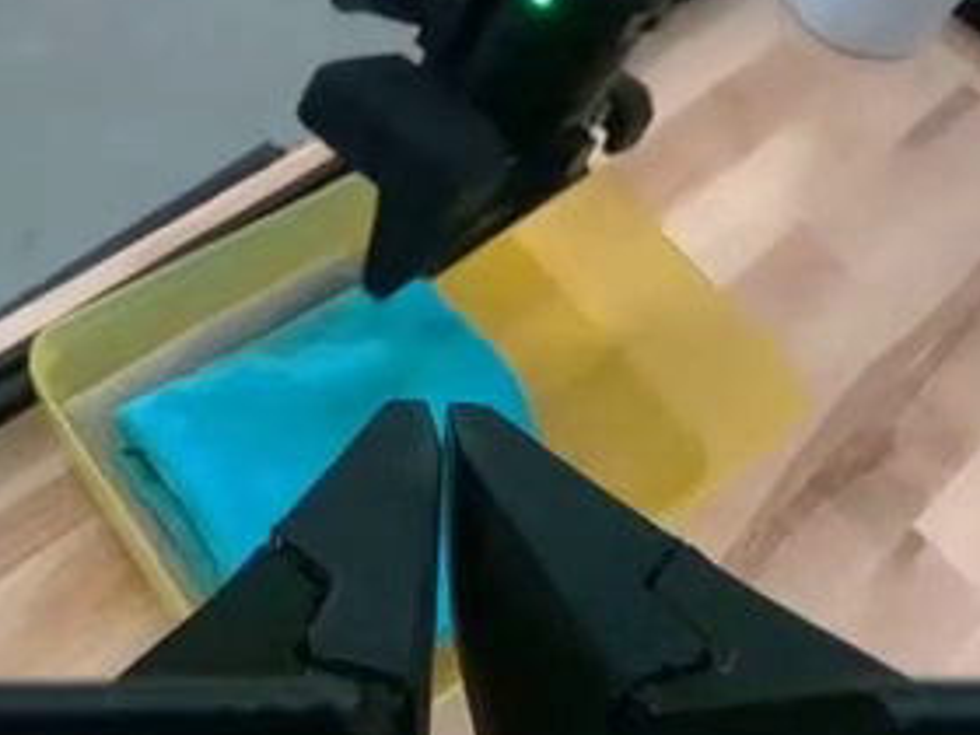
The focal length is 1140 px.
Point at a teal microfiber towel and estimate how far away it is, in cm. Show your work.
Position in the image: (236, 435)
Edges: (149, 506), (480, 338)
Apparent size = √((480 - 149)² + (506 - 338)²) = 371 px
True size ≈ 14.9 cm
Depth = focal length · true size / apparent size = 1140 · 14.9 / 371 = 45.8 cm
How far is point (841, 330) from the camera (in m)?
0.55
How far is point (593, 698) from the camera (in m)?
0.06
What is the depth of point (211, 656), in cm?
6.1
